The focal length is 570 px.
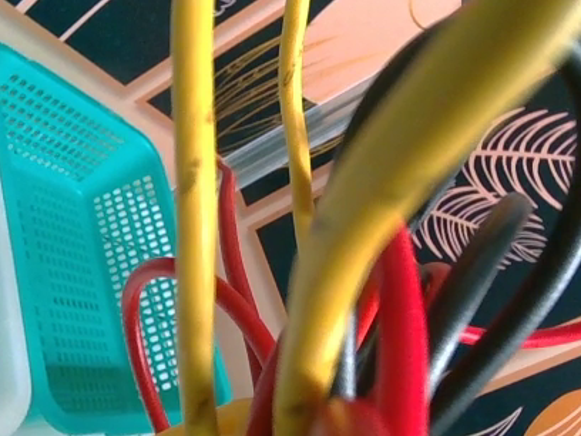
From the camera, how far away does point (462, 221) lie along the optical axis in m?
0.78

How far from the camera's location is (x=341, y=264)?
0.05 m

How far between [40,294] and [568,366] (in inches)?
24.07

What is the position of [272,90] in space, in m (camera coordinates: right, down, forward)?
(-0.025, -0.180, 0.799)

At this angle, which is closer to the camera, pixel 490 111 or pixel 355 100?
pixel 490 111

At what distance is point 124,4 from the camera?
57.8 cm

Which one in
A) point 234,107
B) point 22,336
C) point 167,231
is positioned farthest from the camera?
point 234,107

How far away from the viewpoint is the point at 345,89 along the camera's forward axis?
2.817ft

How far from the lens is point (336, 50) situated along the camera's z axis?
77.1 centimetres

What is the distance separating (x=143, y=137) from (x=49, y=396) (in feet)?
1.27

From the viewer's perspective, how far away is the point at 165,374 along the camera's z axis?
1.941 feet

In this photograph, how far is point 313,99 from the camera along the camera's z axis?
85.3 cm

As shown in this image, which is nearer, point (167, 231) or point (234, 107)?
point (167, 231)

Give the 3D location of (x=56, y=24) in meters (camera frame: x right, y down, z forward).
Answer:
(-0.240, -0.197, 0.568)

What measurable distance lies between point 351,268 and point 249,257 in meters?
0.85

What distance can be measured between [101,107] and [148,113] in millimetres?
139

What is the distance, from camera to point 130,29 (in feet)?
2.00

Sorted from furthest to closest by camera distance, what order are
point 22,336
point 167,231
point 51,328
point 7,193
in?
point 167,231 → point 51,328 → point 7,193 → point 22,336

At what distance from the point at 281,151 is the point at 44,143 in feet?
1.26

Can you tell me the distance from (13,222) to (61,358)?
0.18 metres

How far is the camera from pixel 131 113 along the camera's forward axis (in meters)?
0.73

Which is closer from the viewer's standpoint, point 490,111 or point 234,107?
point 490,111

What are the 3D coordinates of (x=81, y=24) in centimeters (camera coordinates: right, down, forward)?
(-21.8, -20.2, 58.2)
